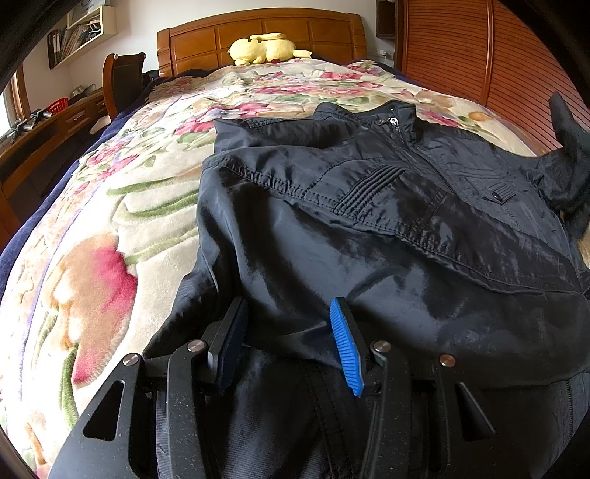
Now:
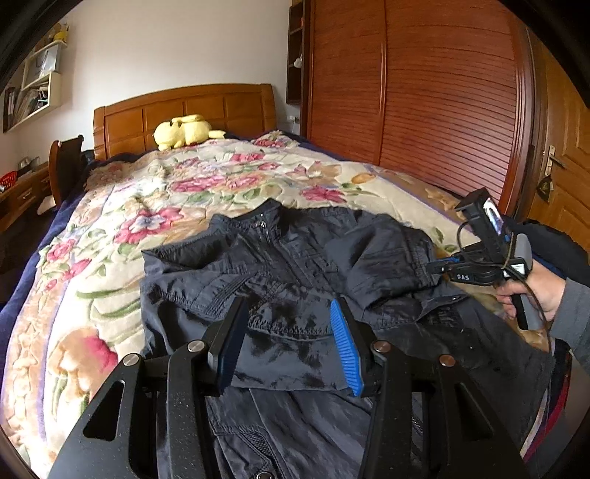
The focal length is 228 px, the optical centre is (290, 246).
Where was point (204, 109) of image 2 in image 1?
[286, 31]
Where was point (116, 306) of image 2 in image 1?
[158, 200]
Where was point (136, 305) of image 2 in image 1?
[192, 198]
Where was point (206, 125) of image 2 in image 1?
[290, 43]
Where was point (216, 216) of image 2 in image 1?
[324, 104]
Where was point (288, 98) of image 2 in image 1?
[378, 32]
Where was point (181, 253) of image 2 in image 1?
[280, 127]
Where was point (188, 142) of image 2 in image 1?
[270, 58]
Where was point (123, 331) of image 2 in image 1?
[159, 238]
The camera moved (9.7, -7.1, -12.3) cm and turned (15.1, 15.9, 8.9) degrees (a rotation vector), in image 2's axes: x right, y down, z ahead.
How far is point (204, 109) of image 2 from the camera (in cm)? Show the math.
In image 1: (286, 31)
Lens distortion: too large to triangulate
Estimated depth ~ 135.5 cm
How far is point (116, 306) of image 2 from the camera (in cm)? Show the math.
In image 1: (158, 200)
Lens distortion: too large to triangulate
Estimated depth ~ 28.1 cm
